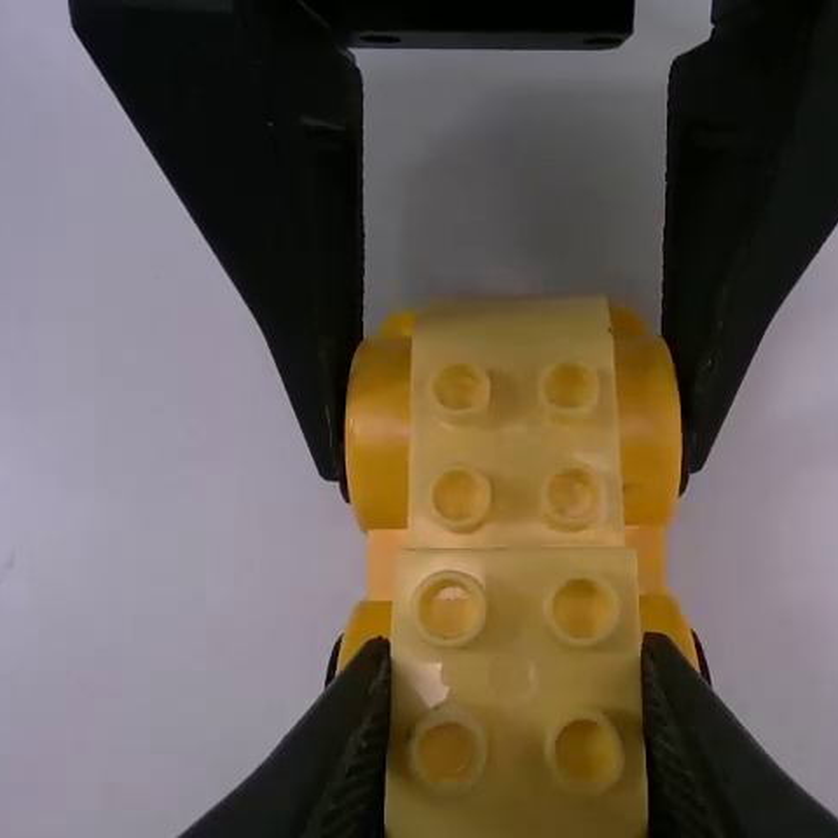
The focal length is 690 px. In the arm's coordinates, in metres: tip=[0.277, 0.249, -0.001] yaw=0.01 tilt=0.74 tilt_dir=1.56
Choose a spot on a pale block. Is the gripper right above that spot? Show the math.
Pale block: pixel (514, 638)
Going straight down, the gripper lands at: (520, 678)
Error right in the image ≈ -0.001 m
Error up in the image ≈ 0.005 m
Image right, in the arm's axes = (cos(yaw), sin(yaw)) = (cos(0.01), sin(0.01)) = (1.000, 0.010)
Image up, in the arm's axes = (-sin(yaw), cos(yaw)) = (-0.010, 1.000)
Move = error right × image right + error up × image up = -0.001 × (1.000, 0.010) + 0.005 × (-0.010, 1.000) = (-0.001, 0.005) m
New position = tip + move = (0.277, 0.249) + (-0.001, 0.005) = (0.276, 0.254) m
Length of the move = √((-0.001)² + 0.005²) = 0.005 m
Lined up (within 0.02 m)? 0.005 < 0.02, so yes
